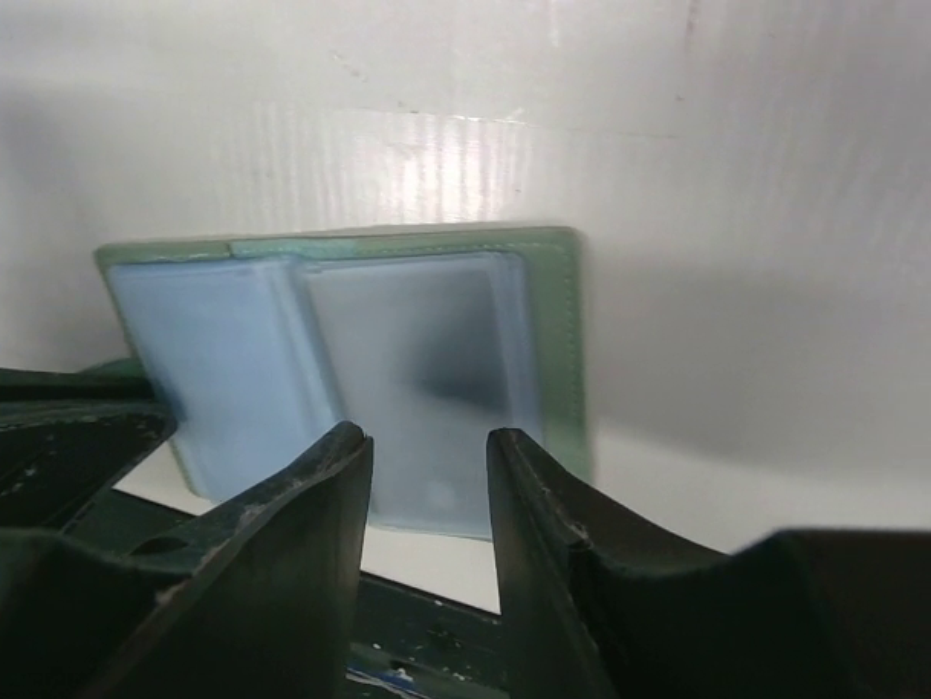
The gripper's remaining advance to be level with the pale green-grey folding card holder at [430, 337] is 30 mm.
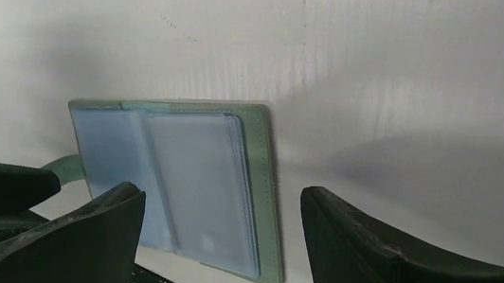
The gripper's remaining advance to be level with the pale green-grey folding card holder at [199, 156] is 45 mm.
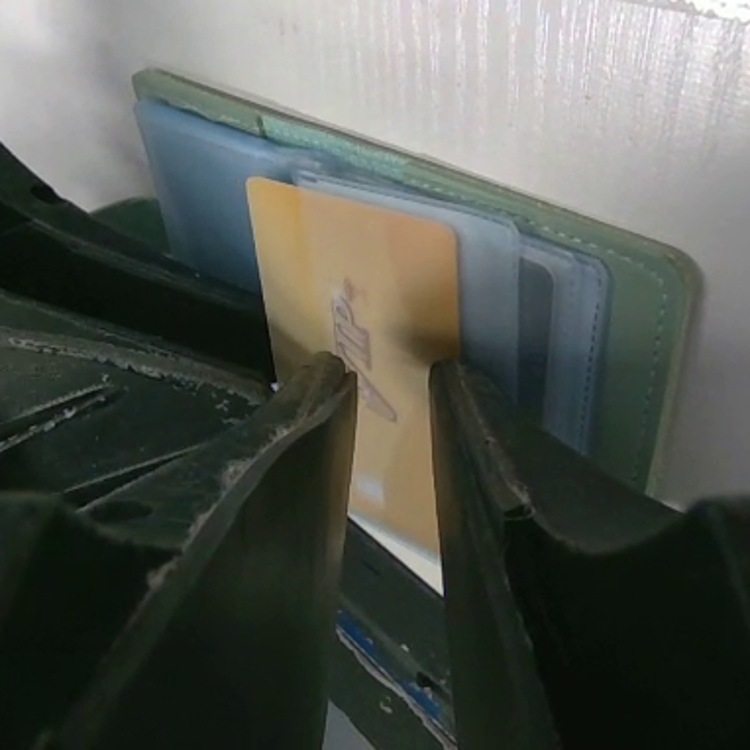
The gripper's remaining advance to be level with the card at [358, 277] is 20 mm.
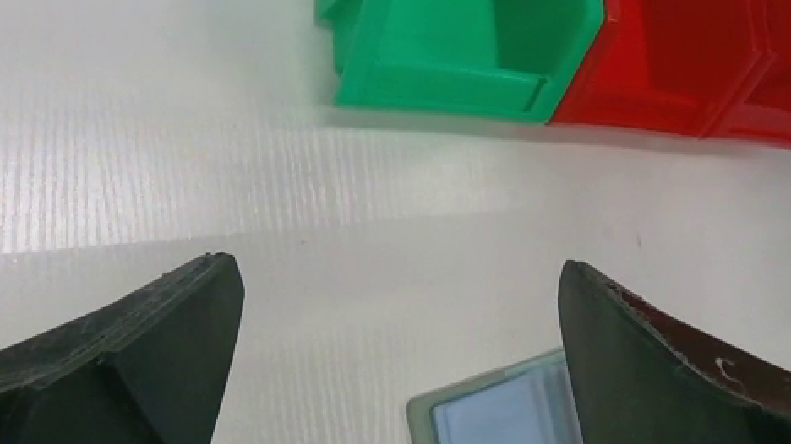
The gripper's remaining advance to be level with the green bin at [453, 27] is 222 mm.
